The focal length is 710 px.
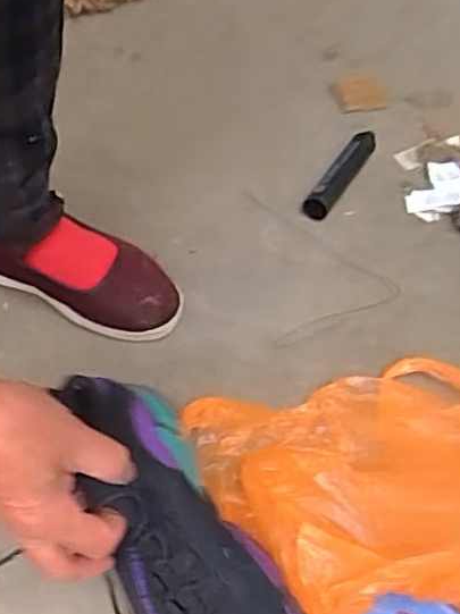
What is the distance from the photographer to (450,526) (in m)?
0.519

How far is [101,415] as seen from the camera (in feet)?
1.308

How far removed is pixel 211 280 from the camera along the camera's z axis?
26.74 inches

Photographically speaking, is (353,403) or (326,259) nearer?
(353,403)

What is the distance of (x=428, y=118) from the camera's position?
0.868 meters

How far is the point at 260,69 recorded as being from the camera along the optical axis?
35.93 inches

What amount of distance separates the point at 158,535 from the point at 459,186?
21.18 inches

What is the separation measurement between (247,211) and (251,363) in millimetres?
191

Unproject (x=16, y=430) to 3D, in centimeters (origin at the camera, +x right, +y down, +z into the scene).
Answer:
(-10.0, 5.7, 31.6)

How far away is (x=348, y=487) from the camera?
1.698 feet

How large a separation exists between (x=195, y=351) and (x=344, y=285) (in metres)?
0.155

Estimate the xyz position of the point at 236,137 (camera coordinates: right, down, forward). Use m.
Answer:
(0.002, -0.174, 0.827)

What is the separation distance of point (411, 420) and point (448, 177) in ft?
0.977

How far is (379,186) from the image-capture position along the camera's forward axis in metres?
0.789

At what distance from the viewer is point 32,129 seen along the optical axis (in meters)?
0.541

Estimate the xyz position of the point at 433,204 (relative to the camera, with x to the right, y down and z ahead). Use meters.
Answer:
(0.193, -0.091, 0.766)

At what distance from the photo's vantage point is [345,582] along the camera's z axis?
16.87 inches

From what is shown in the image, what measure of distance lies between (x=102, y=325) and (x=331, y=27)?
1.813 ft

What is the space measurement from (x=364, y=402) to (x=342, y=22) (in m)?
0.581
